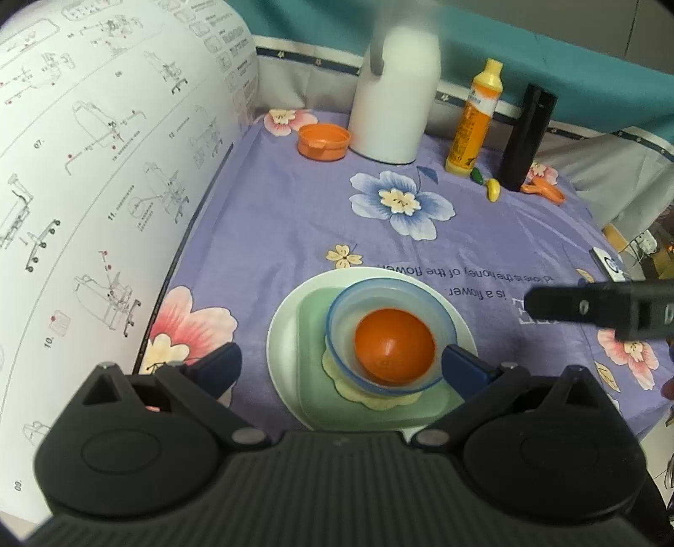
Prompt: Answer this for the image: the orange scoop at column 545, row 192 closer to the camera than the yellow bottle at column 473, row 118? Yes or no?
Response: No.

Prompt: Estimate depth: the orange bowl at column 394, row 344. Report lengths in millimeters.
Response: 243 millimeters.

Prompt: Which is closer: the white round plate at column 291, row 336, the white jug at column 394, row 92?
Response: The white round plate.

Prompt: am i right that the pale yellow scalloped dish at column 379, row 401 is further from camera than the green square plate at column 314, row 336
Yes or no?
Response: No.

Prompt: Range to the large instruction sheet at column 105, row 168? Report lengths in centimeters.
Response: 23.3 centimeters.

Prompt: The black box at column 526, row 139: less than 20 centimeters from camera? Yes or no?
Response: No.

